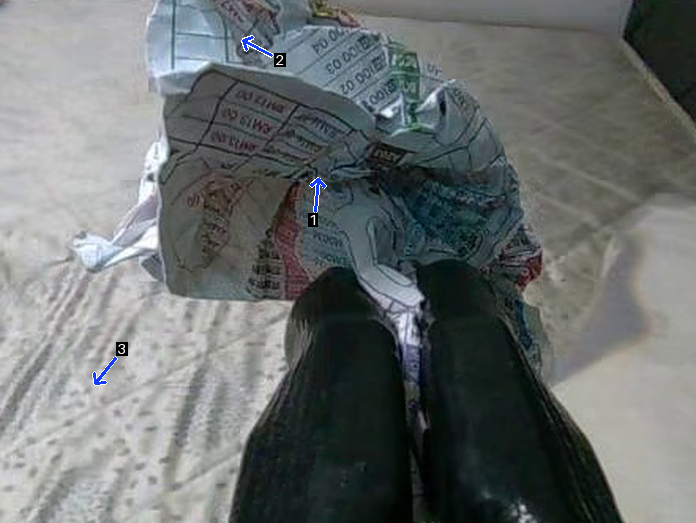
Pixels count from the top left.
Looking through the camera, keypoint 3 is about 20.8 inches away.
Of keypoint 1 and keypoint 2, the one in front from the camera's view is keypoint 2.
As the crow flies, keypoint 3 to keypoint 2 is 19.7 inches.
